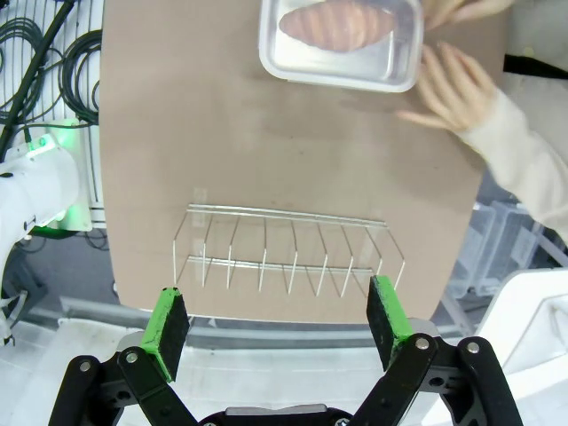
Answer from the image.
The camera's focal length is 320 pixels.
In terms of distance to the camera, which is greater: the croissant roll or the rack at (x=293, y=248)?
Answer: The rack.
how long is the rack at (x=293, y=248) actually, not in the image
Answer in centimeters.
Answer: 38.2 cm.
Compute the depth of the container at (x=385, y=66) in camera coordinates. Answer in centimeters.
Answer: 39.1 cm.
